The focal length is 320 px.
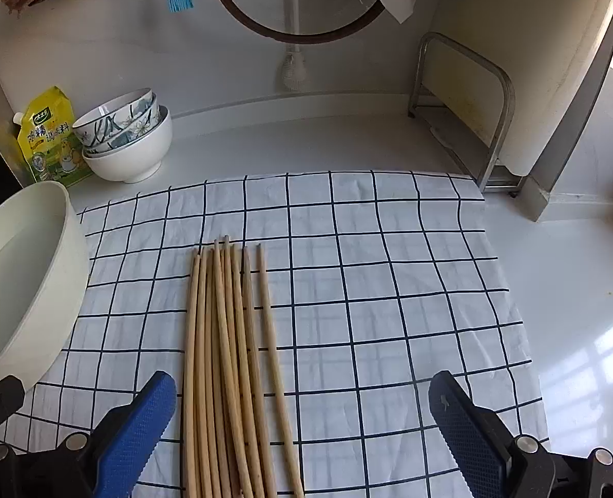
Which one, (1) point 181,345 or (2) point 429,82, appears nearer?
(1) point 181,345

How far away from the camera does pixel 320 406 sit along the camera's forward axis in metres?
0.217

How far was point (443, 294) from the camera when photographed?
0.272 m

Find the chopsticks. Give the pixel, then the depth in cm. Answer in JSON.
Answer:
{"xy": [229, 381], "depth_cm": 22.0}

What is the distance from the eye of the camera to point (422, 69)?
417 mm

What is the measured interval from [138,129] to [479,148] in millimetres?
459

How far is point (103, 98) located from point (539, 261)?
0.642 meters

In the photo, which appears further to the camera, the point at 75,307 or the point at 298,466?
the point at 75,307

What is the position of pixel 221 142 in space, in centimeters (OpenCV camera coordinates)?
(-12.6, -16.4, 45.0)

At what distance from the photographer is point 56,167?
397 mm

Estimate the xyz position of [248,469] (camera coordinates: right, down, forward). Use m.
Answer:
(-0.042, 0.155, 0.182)

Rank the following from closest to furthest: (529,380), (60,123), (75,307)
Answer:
1. (529,380)
2. (75,307)
3. (60,123)

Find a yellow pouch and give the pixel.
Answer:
[50, 140]

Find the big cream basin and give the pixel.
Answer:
[14,294]

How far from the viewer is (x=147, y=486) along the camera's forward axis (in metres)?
0.170

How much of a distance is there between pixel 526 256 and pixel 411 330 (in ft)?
0.611

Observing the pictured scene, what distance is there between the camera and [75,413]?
0.203 m

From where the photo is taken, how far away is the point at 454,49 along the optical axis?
0.316m

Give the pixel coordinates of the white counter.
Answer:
[582, 304]

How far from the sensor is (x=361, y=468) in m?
0.185

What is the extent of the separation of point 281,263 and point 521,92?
30.8 centimetres

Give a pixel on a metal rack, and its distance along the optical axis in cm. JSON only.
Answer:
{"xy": [470, 114], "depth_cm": 34.1}
